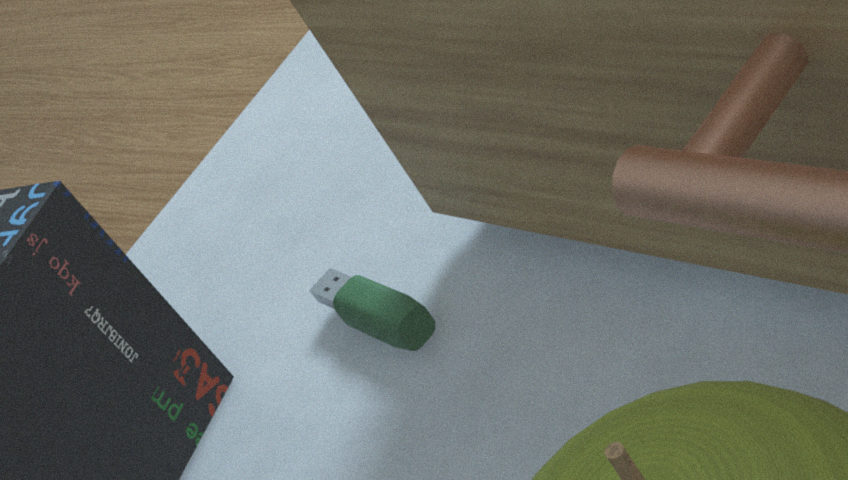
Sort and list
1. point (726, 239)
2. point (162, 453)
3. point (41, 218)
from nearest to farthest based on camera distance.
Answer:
point (726, 239)
point (41, 218)
point (162, 453)

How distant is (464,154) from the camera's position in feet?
0.978

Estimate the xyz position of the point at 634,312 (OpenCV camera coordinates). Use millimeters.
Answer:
(45, 16, 288)

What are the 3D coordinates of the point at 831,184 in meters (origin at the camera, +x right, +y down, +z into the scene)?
(0.053, -0.007, 0.175)

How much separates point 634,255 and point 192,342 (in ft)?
0.362

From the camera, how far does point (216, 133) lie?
7.437 feet

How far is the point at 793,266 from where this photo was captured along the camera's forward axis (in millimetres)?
252

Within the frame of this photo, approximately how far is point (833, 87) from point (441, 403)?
0.123 m

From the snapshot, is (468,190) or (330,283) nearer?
(468,190)

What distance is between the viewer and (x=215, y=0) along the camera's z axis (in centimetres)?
267.3

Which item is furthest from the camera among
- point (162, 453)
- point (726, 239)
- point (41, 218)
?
point (162, 453)

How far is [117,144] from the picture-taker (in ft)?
7.957

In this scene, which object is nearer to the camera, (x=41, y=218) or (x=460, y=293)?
(x=41, y=218)

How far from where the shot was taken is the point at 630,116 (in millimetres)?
247

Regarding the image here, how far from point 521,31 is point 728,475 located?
10.7 cm

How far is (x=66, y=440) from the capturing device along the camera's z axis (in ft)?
0.970

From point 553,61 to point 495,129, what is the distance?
35 mm

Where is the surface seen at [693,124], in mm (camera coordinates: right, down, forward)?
(48, -20, 237)

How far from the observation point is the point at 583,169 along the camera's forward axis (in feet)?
0.892

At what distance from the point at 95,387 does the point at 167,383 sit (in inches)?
0.87

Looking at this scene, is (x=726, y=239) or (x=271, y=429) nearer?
(x=726, y=239)

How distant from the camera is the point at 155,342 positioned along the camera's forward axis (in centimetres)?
32.0

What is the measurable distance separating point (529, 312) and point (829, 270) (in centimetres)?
7.8
